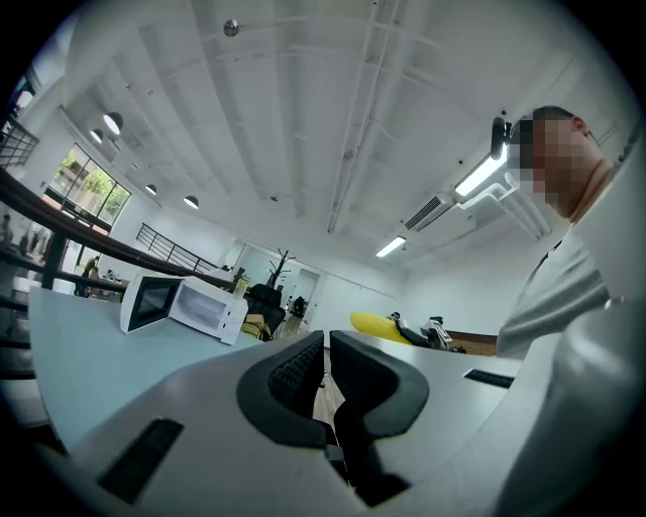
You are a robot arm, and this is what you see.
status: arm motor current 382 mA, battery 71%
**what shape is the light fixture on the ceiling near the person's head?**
it's a long, straight bar shape.

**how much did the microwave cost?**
can't tell from the photo

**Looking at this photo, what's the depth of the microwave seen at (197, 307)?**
3 ft

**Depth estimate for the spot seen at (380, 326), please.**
1 ft

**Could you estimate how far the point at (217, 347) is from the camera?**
2 ft

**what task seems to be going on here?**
it's not clear, but a gripper is held over a table with nothing evident in its grasp, maybe about to start a task.

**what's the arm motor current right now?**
382 mA

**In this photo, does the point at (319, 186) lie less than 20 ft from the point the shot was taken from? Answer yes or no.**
yes

